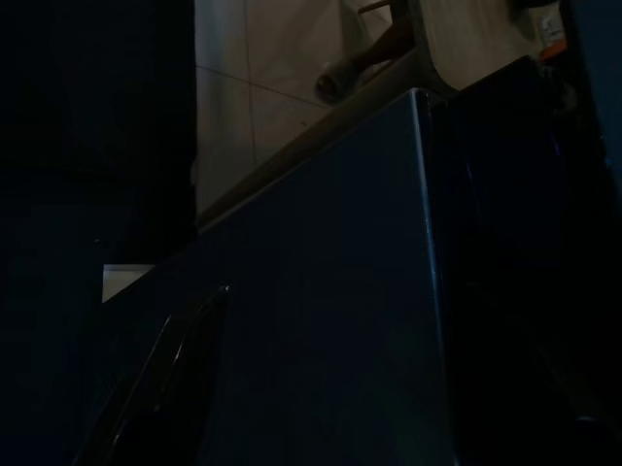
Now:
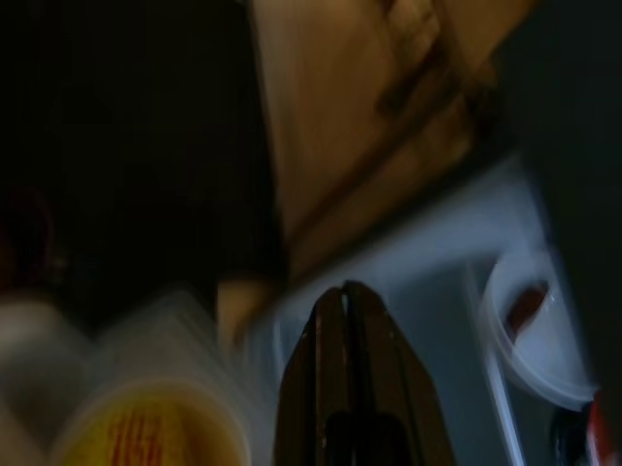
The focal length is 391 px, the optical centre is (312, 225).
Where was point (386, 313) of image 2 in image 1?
on the gripper
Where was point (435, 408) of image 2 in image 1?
on the gripper
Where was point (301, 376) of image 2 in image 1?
on the gripper
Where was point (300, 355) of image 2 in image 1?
on the gripper
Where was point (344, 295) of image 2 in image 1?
on the gripper
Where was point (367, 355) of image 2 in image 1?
on the gripper
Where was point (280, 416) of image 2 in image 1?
on the gripper
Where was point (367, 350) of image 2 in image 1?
on the gripper
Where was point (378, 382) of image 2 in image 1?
on the gripper
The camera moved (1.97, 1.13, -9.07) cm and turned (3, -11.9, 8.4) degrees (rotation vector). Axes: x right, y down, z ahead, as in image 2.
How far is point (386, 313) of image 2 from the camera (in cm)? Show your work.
Match in image 1: it moves with the camera, so can't triangulate
Depth ~ 8.9 cm
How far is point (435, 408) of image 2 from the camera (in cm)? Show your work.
Match in image 1: it moves with the camera, so can't triangulate
Depth ~ 7.0 cm
